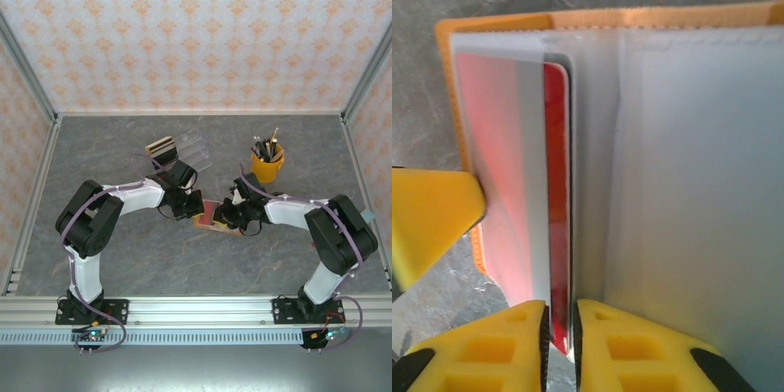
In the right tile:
### Compute the up-down displacement of the red card at (555, 205) from the gripper's pointing axis in the gripper frame. (in m) Number only. Use signs: + is down.
-0.034

### What's the range from the camera to the red card at (555, 205) (m)? Number only.
0.081

